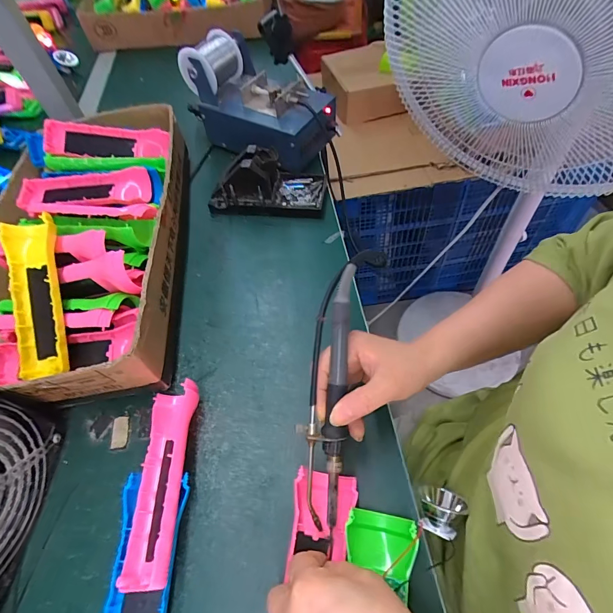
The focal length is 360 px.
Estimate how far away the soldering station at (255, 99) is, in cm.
53.2
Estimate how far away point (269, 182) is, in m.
0.460
